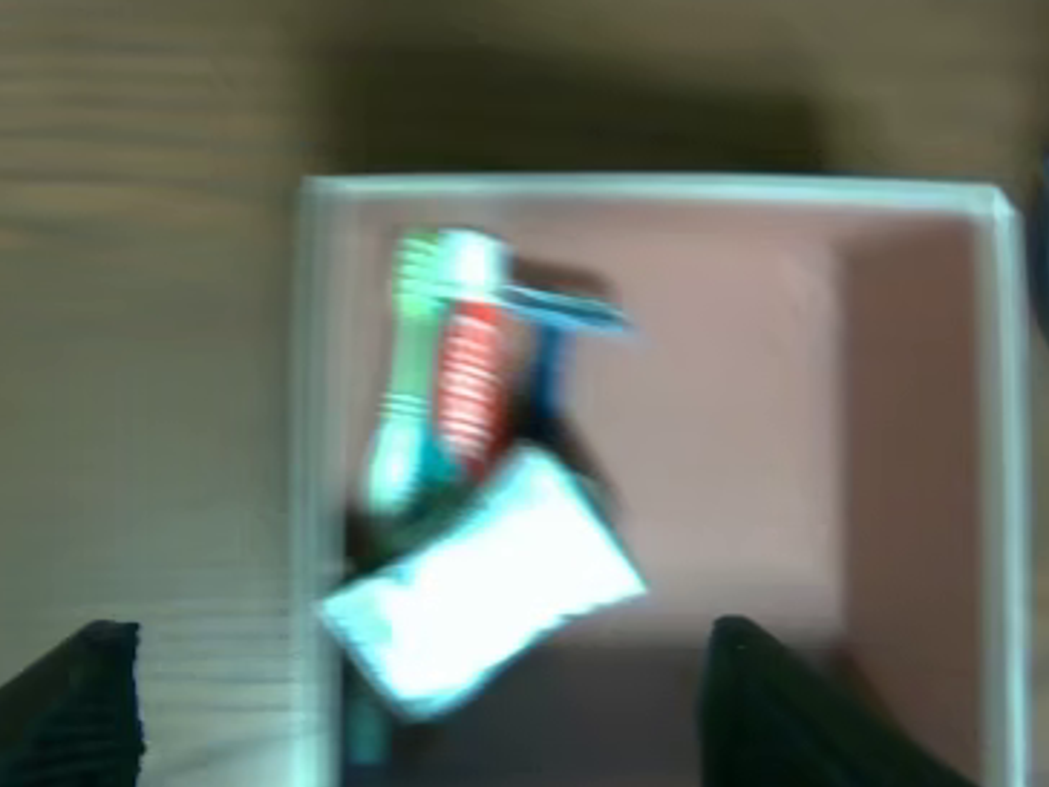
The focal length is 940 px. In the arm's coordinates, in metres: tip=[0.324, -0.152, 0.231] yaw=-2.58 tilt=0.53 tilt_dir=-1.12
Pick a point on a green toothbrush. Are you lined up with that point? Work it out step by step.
Green toothbrush: at (402, 442)
Where the gripper would land: (349, 476)
Offset right in the image: about 0.017 m
Offset up in the image: about 0.013 m
Image right, in the arm's axes = (cos(yaw), sin(yaw)) = (cos(-2.58), sin(-2.58)) = (-0.846, -0.533)
Image up, in the arm's axes = (-sin(yaw), cos(yaw)) = (0.533, -0.846)
Move = offset right * image right + offset up * image up = 0.017 * (-0.846, -0.533) + 0.013 * (0.533, -0.846) = (-0.007, -0.020) m
New position = tip + move = (0.324, -0.152) + (-0.007, -0.020) = (0.317, -0.172) m
Length of the move = sqrt((-0.007)^2 + (-0.020)^2) = 0.021 m
Lined up (within 0.02 m)? 0.021 >= 0.02, so no
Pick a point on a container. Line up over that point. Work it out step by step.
Container: at (799, 425)
Where the gripper would land: (349, 476)
Offset right in the image: about 0.165 m
Offset up in the image: about 0.019 m
Image right, in the arm's axes = (cos(yaw), sin(yaw)) = (cos(-2.58), sin(-2.58)) = (-0.846, -0.533)
Image up, in the arm's axes = (-sin(yaw), cos(yaw)) = (0.533, -0.846)
Move = offset right * image right + offset up * image up = 0.165 * (-0.846, -0.533) + 0.019 * (0.533, -0.846) = (-0.129, -0.104) m
New position = tip + move = (0.324, -0.152) + (-0.129, -0.104) = (0.195, -0.256) m
Length of the move = sqrt((-0.129)^2 + (-0.104)^2) = 0.166 m
Lined up to begin with (within 0.02 m)? 0.166 >= 0.02, so no
